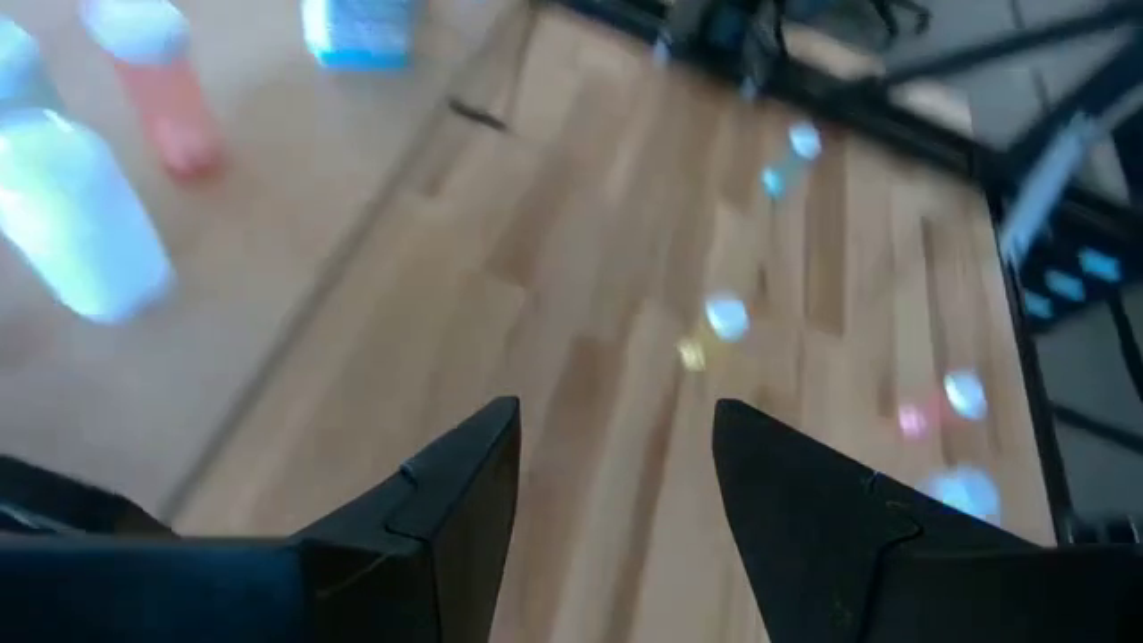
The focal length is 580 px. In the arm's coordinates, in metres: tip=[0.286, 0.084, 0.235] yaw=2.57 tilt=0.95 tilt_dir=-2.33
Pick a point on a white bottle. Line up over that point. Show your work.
White bottle: at (77, 225)
Going straight down, the gripper lands at: (480, 607)
Offset right in the image ~ -0.142 m
Offset up in the image ~ 0.069 m
Image right, in the arm's axes = (cos(yaw), sin(yaw)) = (cos(2.57), sin(2.57)) = (-0.841, 0.541)
Image up, in the arm's axes = (-sin(yaw), cos(yaw)) = (-0.541, -0.841)
Move = offset right * image right + offset up * image up = -0.142 * (-0.841, 0.541) + 0.069 * (-0.541, -0.841) = (0.082, -0.135) m
Target = tip + move = (0.286, 0.084) + (0.082, -0.135) = (0.368, -0.051) m
Length of the move = sqrt(0.082**2 + (-0.135)**2) = 0.158 m
Lined up to begin with (within 0.02 m)? 0.158 >= 0.02, so no
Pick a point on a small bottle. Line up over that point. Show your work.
Small bottle: at (724, 324)
Going straight down, the gripper lands at: (480, 607)
Offset right in the image ~ 0.141 m
Offset up in the image ~ 0.168 m
Image right, in the arm's axes = (cos(yaw), sin(yaw)) = (cos(2.57), sin(2.57)) = (-0.841, 0.541)
Image up, in the arm's axes = (-sin(yaw), cos(yaw)) = (-0.541, -0.841)
Move = offset right * image right + offset up * image up = 0.141 * (-0.841, 0.541) + 0.168 * (-0.541, -0.841) = (-0.209, -0.065) m
Target = tip + move = (0.286, 0.084) + (-0.209, -0.065) = (0.077, 0.019) m
Length of the move = sqrt((-0.209)**2 + (-0.065)**2) = 0.219 m
Lined up to begin with (within 0.02 m)? 0.219 >= 0.02, so no
